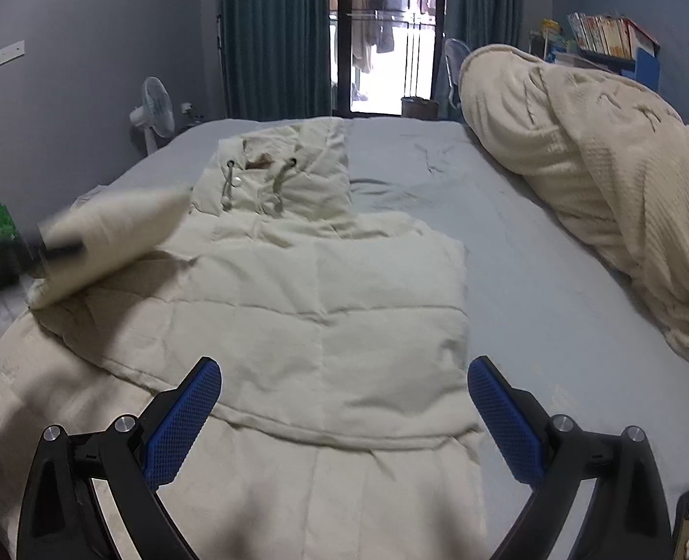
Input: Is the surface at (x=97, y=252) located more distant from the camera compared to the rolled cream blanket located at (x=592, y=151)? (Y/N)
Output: N
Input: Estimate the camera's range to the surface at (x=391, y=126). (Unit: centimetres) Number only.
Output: 85
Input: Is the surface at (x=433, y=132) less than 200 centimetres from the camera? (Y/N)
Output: Y
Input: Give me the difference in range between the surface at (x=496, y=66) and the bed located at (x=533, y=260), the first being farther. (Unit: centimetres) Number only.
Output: 22
